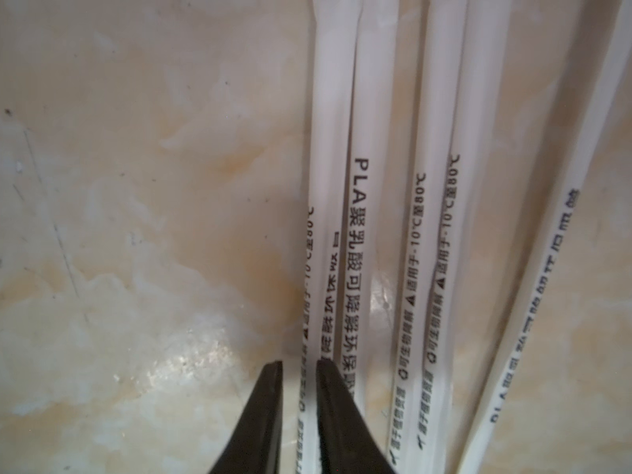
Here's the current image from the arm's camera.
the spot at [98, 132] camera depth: 88 millimetres
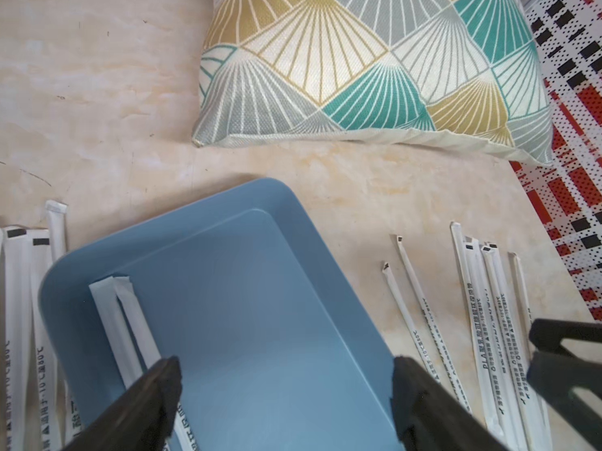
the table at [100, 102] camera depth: 237 millimetres
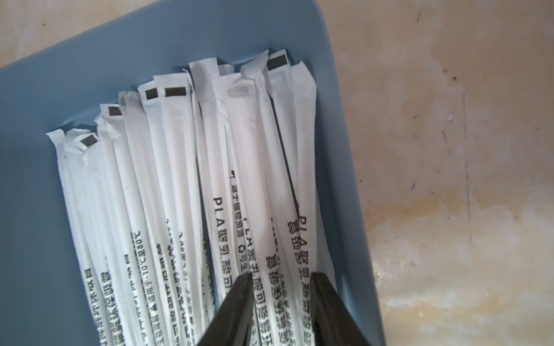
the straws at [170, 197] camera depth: 123 millimetres
